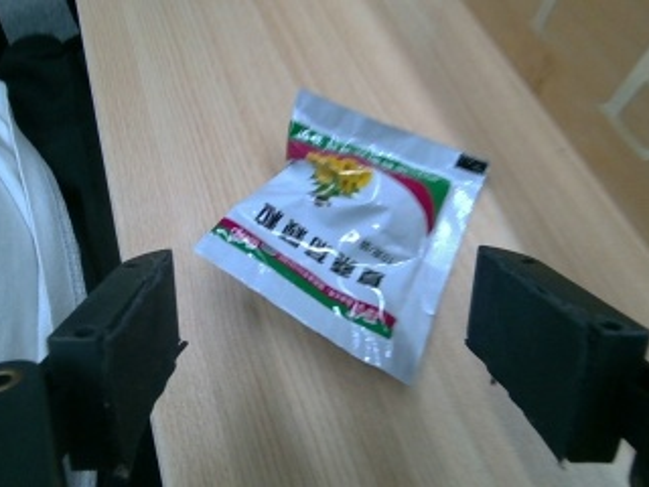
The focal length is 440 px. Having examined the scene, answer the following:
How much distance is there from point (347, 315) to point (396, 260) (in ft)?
0.082

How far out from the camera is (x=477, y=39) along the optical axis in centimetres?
19.1

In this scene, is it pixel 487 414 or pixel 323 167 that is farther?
pixel 323 167

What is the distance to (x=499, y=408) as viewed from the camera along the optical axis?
124 millimetres

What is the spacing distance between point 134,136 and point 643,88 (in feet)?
0.560

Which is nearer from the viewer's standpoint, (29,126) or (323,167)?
(323,167)

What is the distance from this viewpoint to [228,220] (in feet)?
0.433

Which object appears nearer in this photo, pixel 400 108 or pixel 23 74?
pixel 400 108

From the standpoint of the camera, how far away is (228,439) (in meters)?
0.121

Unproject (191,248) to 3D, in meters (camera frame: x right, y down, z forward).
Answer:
(-0.045, 0.002, 0.147)

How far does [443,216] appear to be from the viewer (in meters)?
0.148

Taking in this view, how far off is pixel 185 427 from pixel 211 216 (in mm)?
69

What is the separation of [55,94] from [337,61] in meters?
0.156

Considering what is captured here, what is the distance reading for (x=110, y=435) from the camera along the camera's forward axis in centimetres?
6.3

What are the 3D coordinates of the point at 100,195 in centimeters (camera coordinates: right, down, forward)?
(-9.6, -2.0, 18.1)

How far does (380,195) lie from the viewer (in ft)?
0.458

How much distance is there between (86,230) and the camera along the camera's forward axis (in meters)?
0.170
